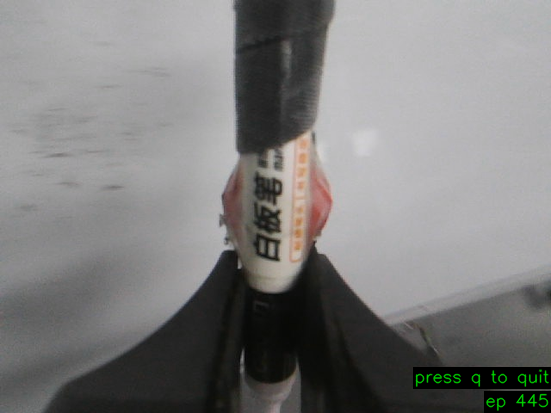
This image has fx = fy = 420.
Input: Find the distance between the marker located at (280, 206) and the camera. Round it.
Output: 9 centimetres
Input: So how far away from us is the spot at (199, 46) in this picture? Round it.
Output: 19 centimetres
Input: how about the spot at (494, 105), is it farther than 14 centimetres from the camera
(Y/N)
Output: Y
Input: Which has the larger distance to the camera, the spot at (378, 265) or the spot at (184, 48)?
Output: The spot at (378, 265)
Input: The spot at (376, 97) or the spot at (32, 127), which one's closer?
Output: The spot at (32, 127)
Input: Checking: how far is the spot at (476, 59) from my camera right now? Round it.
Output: 24 centimetres
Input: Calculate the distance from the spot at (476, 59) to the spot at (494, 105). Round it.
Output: 4 centimetres
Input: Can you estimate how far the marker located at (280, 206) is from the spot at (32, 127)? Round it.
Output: 14 centimetres
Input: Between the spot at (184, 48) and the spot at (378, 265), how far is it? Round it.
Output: 24 centimetres
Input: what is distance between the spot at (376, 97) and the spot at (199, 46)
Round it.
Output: 10 centimetres
